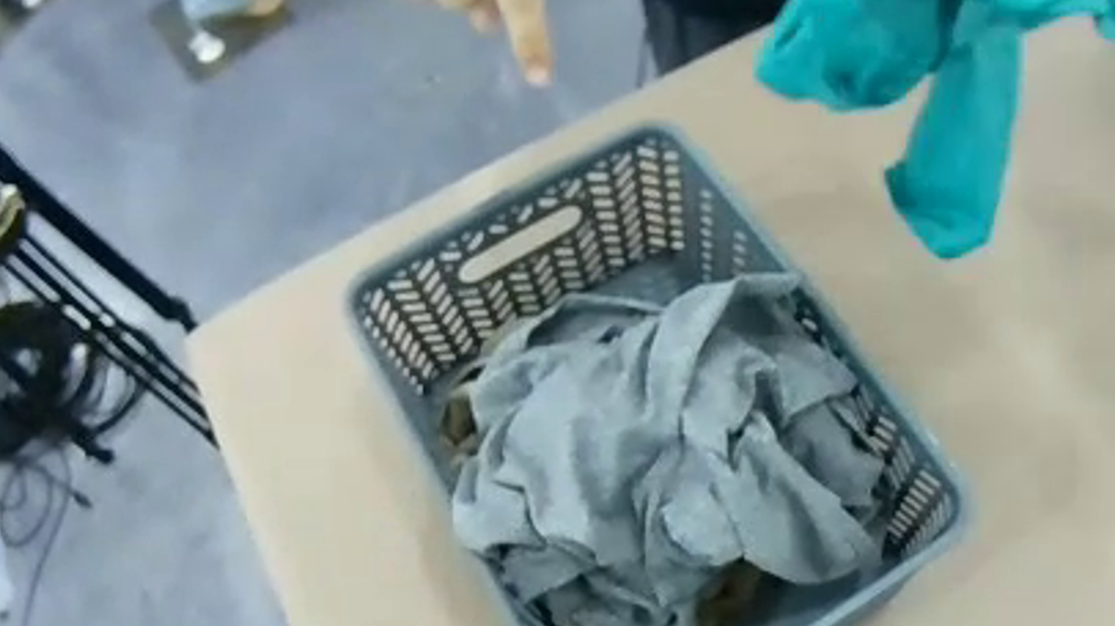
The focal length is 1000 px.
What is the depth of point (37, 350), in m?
1.842
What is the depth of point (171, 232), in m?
1.914
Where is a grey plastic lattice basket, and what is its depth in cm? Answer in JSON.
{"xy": [638, 218], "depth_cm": 63.1}
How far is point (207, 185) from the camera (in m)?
1.948
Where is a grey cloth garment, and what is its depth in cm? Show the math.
Pixel: (674, 440)
Opposite edges: (468, 545), (849, 374)
Size in the image = sqrt((849 - 468)**2 + (545 - 374)**2) = 418 px
True size ~ 20.7 cm
Depth = focal length * true size / size in the image = 1000 * 20.7 / 418 = 49.5 cm
